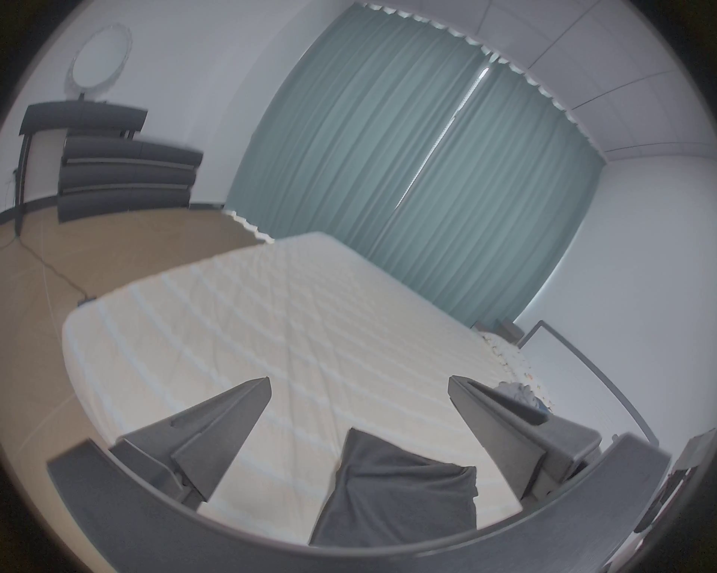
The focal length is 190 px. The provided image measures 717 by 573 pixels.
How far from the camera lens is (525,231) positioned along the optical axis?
54.69 inches

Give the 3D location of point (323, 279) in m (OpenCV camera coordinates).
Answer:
(-0.132, -0.029, 0.771)

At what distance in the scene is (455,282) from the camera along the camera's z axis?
1.671 m

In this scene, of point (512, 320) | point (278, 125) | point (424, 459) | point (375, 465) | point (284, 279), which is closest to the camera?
point (375, 465)

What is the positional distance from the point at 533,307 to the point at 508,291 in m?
0.340

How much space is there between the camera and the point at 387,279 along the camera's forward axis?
134.0 cm

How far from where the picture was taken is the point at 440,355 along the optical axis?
30.49 inches

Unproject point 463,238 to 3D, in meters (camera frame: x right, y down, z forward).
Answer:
(0.922, -0.419, 1.533)

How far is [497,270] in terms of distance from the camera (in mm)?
1557

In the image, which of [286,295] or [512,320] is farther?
[512,320]

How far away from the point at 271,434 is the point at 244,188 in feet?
7.272

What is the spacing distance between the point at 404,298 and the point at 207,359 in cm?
106.1

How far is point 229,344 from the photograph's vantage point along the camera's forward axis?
31.1 cm

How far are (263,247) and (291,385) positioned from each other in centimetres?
55.2

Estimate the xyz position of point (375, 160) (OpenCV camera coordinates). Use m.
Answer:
(0.153, -1.073, 1.470)

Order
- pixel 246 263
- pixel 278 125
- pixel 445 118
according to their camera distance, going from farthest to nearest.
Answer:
pixel 278 125, pixel 445 118, pixel 246 263

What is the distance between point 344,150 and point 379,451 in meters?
1.910

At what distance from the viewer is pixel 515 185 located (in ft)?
4.211

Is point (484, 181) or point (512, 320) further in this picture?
point (512, 320)

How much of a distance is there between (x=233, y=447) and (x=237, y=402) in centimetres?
2.0

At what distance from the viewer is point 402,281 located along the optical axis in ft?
5.766

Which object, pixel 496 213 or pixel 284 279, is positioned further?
pixel 496 213

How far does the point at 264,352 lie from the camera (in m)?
0.348
